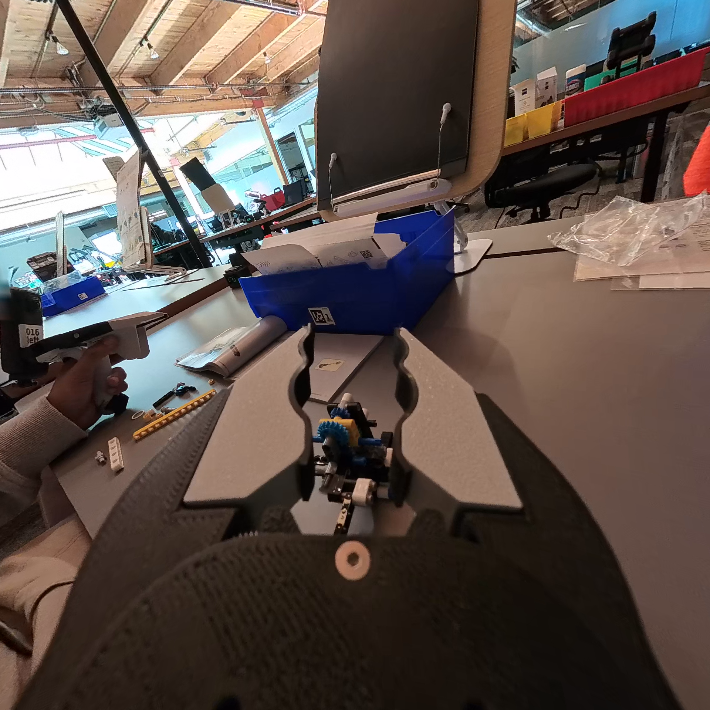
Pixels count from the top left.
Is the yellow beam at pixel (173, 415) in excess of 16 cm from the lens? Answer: yes
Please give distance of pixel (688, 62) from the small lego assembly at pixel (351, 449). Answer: around 179.1 cm
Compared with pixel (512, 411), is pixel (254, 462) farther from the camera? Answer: no
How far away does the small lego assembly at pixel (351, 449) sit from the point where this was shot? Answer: around 20.2 cm
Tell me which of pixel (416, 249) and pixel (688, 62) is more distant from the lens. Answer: pixel (688, 62)
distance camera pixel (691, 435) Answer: around 17.7 cm
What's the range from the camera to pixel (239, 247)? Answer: around 339.2 cm
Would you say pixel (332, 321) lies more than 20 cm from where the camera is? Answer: yes
